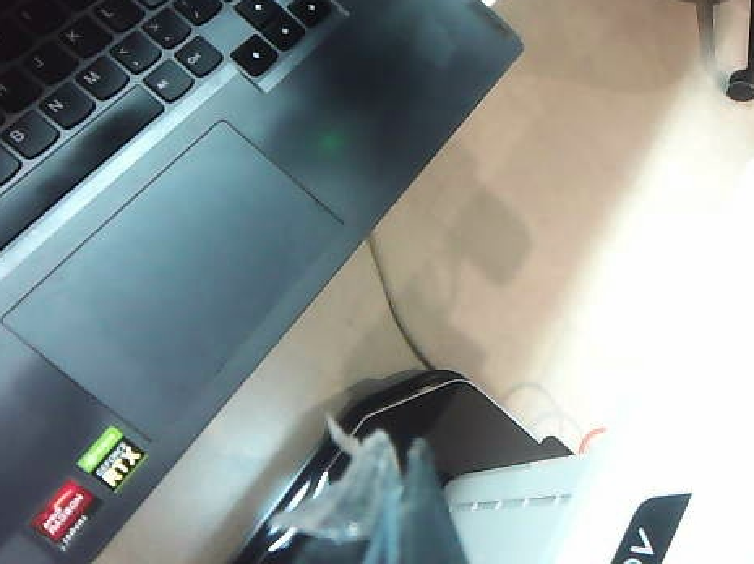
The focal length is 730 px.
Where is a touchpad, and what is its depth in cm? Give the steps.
Position in the image: (153, 305)
Edge pixels: (78, 382), (272, 164)
Size in the image = sqrt((272 - 78)^2 + (382 - 164)^2) = 292 px
Physical size ≈ 11.9 cm
Distance from the camera = focal length * physical size / size in the image = 730 * 11.9 / 292 = 29.8 cm
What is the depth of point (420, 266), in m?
1.199
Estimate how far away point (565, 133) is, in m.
1.402
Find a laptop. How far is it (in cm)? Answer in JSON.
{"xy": [188, 111], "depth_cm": 33.6}
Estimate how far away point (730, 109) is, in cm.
160.7
